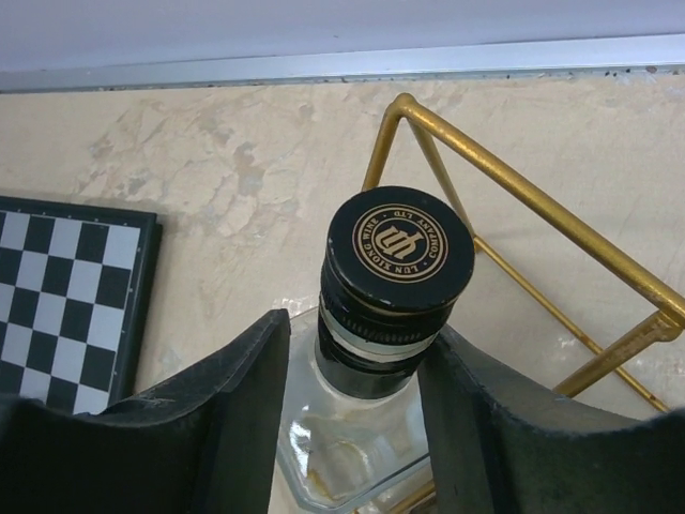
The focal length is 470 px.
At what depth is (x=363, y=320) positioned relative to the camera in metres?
0.097

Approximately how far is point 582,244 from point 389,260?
0.151 ft

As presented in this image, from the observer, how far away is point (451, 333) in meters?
0.119

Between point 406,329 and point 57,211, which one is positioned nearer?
point 406,329

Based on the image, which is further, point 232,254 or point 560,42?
point 232,254

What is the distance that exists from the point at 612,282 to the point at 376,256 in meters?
0.248

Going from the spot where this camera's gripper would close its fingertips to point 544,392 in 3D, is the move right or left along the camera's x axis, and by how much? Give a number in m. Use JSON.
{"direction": "right", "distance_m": 0.035}

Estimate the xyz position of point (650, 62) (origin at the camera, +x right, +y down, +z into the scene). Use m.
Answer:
(0.198, -0.125, 0.292)

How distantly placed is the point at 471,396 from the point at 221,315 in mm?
330

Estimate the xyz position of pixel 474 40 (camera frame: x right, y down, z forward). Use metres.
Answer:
(0.096, -0.157, 0.334)

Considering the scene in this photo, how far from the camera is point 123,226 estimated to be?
1.353 feet

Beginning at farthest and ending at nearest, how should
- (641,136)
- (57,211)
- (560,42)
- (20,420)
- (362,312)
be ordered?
1. (57,211)
2. (560,42)
3. (641,136)
4. (362,312)
5. (20,420)

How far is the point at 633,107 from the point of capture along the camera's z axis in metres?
0.292

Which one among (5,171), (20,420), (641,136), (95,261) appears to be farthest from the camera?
(5,171)

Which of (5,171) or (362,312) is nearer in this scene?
(362,312)

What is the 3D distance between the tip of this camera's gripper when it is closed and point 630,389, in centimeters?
21.7

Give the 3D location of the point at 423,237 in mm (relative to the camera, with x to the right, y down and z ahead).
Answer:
(17, -4, 99)

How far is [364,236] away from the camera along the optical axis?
0.322ft

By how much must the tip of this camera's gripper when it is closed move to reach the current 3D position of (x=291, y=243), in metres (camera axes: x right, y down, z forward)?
(-0.042, -0.039, 0.223)

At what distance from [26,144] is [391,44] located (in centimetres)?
41.2

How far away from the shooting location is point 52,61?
0.507 m

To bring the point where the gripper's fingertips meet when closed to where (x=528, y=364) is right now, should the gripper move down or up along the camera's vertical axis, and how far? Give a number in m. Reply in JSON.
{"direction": "down", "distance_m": 0.041}

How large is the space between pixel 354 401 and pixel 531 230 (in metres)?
0.215

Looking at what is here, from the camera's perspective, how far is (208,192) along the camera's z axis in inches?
16.09

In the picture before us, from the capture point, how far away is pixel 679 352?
0.265 metres

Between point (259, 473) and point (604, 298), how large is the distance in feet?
0.847

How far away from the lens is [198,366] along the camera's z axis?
97mm
